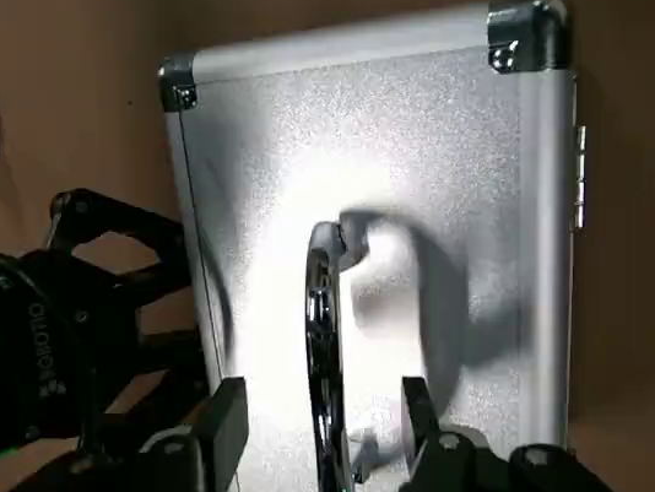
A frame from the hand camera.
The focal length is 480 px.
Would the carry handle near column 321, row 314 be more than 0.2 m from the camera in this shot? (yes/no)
no

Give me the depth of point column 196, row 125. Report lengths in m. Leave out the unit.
0.193

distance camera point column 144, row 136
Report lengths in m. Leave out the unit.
0.426

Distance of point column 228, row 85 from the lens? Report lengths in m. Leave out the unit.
0.182

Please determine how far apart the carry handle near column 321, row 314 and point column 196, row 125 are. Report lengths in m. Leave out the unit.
0.098

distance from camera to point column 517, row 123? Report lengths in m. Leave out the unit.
0.140

